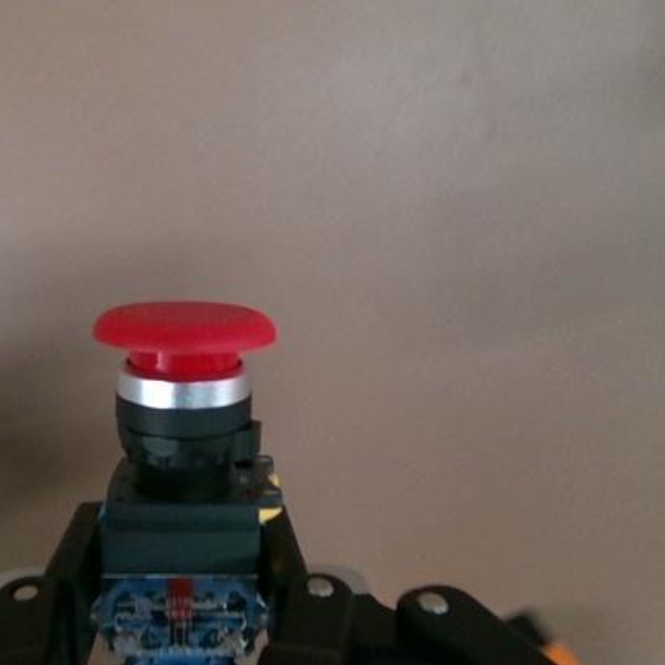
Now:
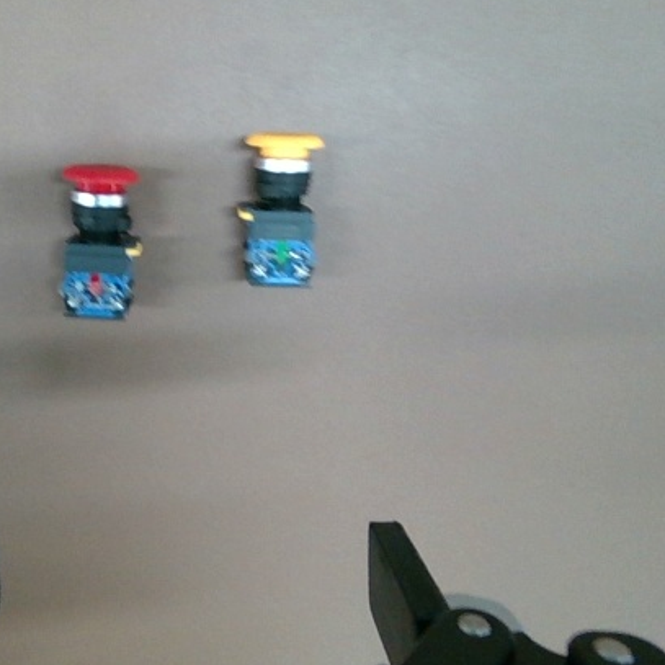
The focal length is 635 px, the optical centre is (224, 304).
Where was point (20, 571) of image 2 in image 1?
[500, 475]
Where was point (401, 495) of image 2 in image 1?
out of view
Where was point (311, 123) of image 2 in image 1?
out of view
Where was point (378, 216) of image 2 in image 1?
out of view
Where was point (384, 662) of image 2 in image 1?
on the gripper
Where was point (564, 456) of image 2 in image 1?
out of view
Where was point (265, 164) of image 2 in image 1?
out of view
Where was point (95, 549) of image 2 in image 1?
[577, 436]
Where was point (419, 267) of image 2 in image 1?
out of view
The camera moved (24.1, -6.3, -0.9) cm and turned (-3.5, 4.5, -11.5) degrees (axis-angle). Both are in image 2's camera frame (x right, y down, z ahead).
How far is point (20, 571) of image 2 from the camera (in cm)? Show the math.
Same point in image 1: (500, 475)
Lens distortion: small
With the camera's turn undone = (500, 475) rotated by (3.5, -4.5, 11.5) degrees = (405, 474)
Shift in x = 405 - 20 = 385 px
Pixels from centre = 405 - 224 = 181 px
Depth = (focal length · move right - pixels from centre · move ahead) / shift = (635 · 24.1 - 181 · (-0.9)) / 385 = (15303.5 - (-162.9)) / 385 = 15466.4 / 385 = 40.2 cm
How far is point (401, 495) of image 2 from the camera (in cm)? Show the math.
Same point in image 1: out of view, so can't triangulate
Depth ≈ 39.4 cm
